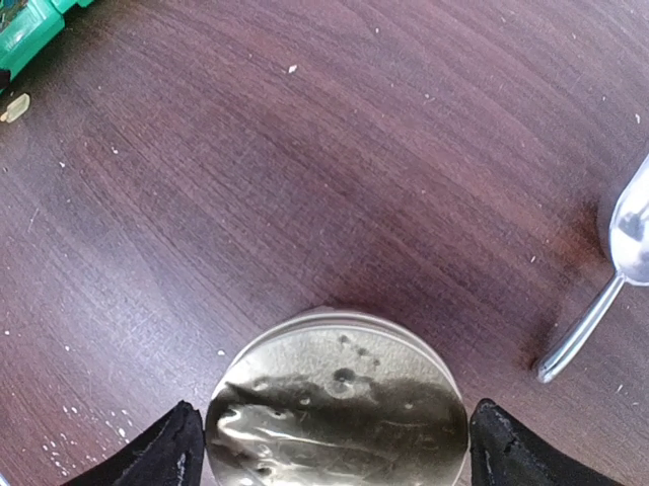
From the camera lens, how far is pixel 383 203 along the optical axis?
0.523 feet

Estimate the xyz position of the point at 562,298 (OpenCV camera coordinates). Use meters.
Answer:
(0.121, 0.030, 0.150)

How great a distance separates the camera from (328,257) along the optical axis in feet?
0.52

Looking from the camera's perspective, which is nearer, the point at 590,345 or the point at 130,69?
the point at 590,345

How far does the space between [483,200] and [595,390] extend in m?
0.13

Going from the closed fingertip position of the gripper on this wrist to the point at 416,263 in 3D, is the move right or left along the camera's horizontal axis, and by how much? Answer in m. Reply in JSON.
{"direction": "right", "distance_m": 0.039}

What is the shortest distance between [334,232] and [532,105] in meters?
0.13

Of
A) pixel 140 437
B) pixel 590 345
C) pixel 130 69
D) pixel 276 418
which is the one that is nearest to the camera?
pixel 140 437

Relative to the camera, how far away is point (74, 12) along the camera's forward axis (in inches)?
7.44

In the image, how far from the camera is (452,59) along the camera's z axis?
0.16 metres

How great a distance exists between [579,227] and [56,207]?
31.1 centimetres

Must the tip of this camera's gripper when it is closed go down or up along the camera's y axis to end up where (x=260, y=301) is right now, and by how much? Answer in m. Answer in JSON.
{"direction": "up", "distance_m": 0.026}

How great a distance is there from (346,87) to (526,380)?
17.8cm

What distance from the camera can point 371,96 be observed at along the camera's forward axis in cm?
16.5

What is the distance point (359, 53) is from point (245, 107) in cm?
6.8

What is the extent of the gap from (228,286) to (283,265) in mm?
29

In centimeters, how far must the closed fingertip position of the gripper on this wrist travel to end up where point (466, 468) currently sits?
11.0

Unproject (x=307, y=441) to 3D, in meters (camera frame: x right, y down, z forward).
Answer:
(-0.006, 0.057, 0.086)

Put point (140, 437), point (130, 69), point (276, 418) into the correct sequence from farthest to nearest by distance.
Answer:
point (130, 69), point (276, 418), point (140, 437)

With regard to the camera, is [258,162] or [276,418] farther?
[258,162]

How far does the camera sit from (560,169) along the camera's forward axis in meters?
0.15

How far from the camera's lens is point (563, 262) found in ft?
0.50

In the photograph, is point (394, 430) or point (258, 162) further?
point (258, 162)

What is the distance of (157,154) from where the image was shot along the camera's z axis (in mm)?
169

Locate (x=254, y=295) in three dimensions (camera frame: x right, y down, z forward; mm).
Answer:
(-36, 26, 159)

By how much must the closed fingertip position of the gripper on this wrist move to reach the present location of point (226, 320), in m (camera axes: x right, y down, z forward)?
(-0.051, -0.016, 0.067)

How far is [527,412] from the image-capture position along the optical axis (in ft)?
0.48
